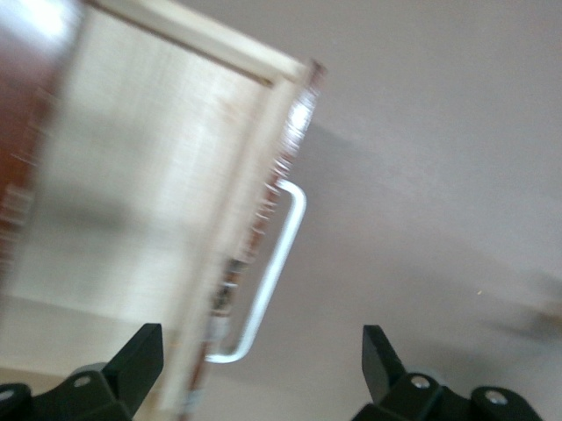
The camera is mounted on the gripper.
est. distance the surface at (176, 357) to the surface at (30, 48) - 23.8 cm
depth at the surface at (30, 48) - 16.9 cm
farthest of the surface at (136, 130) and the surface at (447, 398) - the surface at (136, 130)
